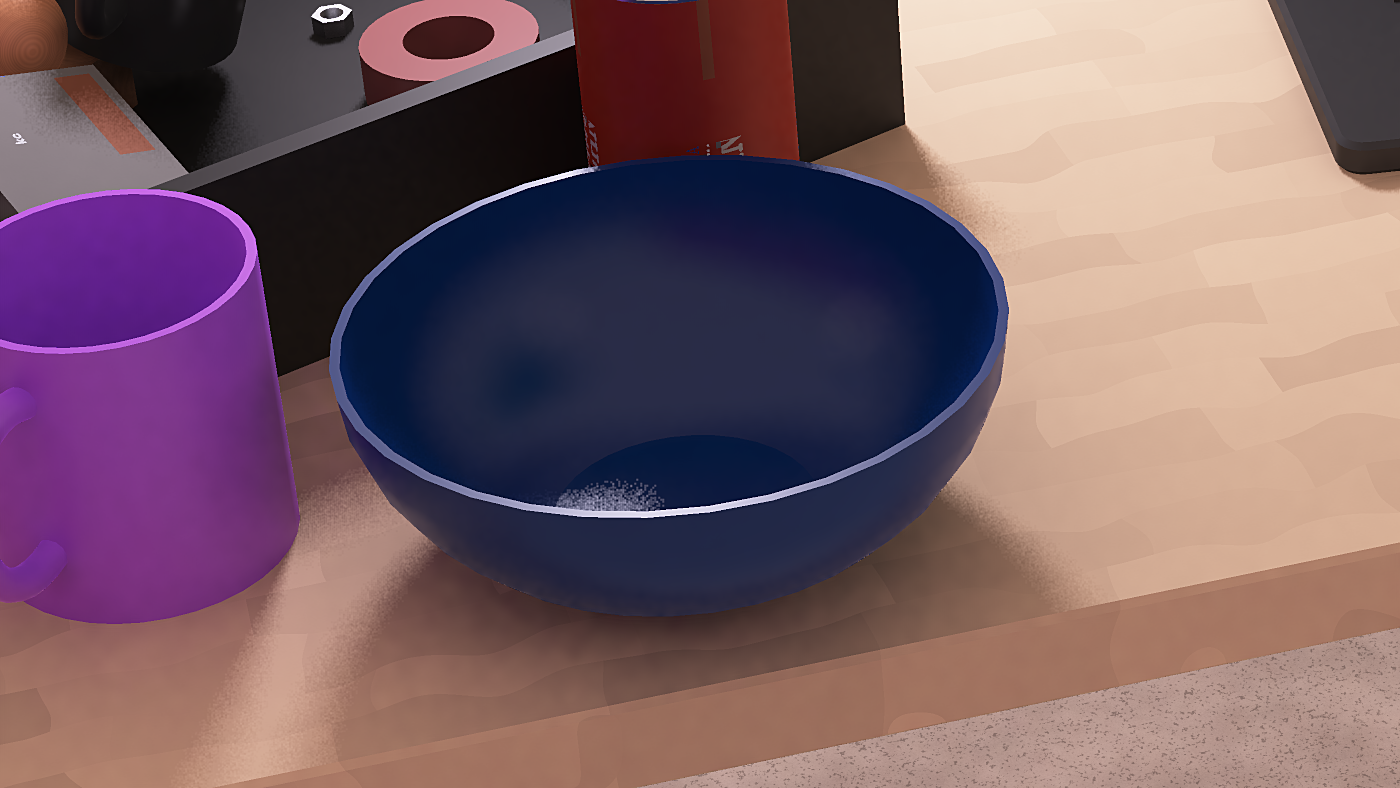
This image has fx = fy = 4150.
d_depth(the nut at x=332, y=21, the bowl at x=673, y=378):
0.22 meters
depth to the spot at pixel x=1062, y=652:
1.17 meters
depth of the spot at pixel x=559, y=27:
1.48 meters
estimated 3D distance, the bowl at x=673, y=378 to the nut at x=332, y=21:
0.28 meters
